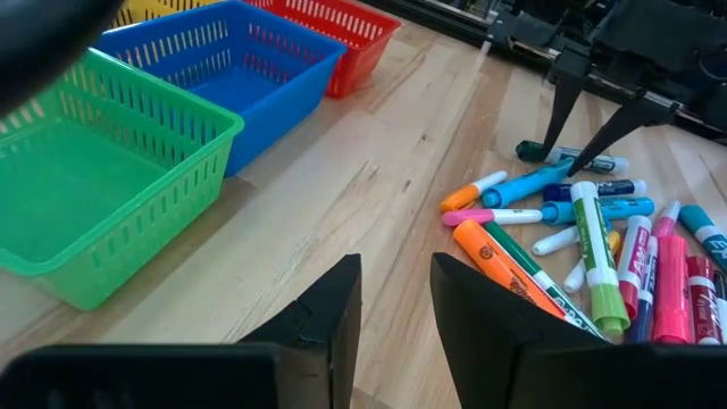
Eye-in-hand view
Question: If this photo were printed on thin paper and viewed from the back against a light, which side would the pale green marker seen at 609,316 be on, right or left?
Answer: Left.

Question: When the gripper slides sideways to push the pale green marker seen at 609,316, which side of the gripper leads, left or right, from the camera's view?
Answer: Right.

